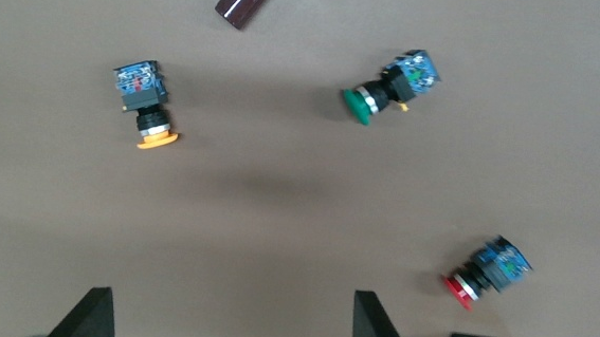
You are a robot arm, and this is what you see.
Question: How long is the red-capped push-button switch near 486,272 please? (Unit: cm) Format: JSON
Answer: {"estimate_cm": 7.7}

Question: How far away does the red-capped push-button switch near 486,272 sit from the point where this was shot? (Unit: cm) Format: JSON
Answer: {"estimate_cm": 40.7}

